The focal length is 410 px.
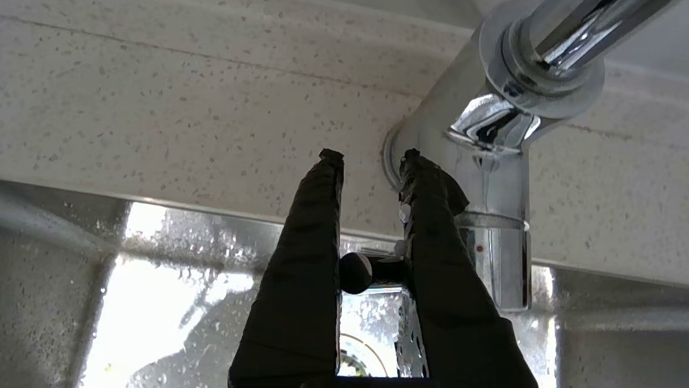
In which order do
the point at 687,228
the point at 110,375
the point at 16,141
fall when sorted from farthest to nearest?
the point at 110,375
the point at 687,228
the point at 16,141

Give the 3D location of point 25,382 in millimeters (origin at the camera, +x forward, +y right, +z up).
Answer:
(266, -215, -127)

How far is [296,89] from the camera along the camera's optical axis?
0.257m

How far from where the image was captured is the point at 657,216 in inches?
11.00

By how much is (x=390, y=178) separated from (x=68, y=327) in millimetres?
271

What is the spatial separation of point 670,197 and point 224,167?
28.9cm

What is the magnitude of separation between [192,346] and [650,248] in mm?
369

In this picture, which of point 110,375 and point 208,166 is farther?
point 110,375

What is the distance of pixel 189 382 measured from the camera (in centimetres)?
37.5

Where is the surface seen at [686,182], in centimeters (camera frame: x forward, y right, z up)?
(29.0, 23.0, 0.8)

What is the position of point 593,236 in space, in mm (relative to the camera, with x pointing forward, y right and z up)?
(270, 158, -28)

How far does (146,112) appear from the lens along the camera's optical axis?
234mm

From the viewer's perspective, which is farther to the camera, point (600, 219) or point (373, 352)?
point (373, 352)

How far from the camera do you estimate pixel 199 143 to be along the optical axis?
0.773ft

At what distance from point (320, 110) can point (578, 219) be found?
6.99 inches

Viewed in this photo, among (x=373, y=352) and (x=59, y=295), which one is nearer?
(x=59, y=295)

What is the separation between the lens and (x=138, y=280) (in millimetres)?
370

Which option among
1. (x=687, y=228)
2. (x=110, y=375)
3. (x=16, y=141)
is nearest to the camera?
(x=16, y=141)

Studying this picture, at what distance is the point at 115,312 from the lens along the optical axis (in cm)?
35.8

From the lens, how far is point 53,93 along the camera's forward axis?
227mm

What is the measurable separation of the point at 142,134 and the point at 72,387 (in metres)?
0.240

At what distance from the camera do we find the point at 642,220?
0.910 ft

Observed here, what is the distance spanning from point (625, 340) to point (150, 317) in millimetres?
433
